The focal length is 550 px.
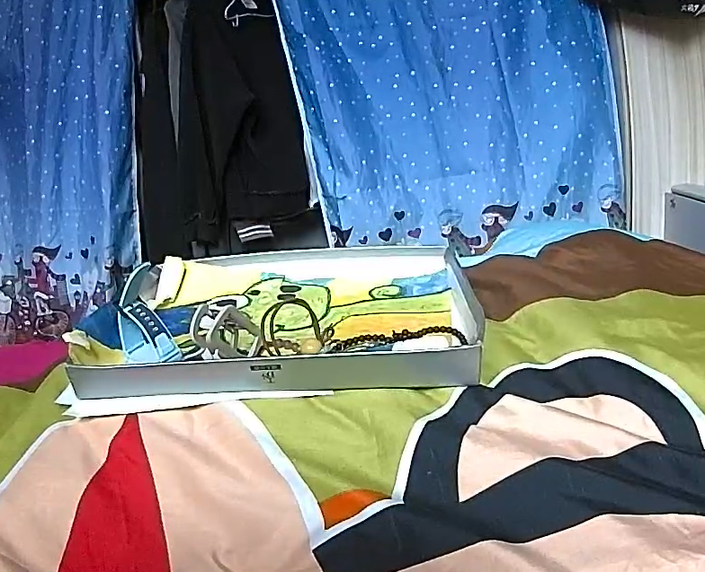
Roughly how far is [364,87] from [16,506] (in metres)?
1.013

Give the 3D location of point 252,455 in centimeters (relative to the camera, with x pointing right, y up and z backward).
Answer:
(-7.1, -12.0, -37.6)

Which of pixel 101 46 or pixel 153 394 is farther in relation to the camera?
pixel 101 46

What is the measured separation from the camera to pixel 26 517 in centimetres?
33.3

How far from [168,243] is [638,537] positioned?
113.0cm

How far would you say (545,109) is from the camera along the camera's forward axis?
1037mm

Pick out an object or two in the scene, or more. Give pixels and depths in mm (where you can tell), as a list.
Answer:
- tray [281, 374]: 416 mm
- bed [379, 522]: 313 mm
- jewelry [334, 337]

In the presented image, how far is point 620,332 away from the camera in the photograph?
45.7 centimetres

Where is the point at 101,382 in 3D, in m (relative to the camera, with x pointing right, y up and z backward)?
(-0.210, -0.074, -0.424)

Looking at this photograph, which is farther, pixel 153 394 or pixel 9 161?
pixel 9 161

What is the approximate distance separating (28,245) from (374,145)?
0.855 metres

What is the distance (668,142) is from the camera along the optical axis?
110.0 centimetres

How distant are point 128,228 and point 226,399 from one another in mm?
893

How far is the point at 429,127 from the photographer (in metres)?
1.122

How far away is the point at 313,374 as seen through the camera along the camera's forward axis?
1.362ft

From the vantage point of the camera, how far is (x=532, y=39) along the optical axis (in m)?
1.013

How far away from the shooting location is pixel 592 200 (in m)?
1.067

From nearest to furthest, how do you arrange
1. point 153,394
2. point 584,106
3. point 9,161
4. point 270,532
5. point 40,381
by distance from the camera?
point 270,532, point 153,394, point 40,381, point 584,106, point 9,161
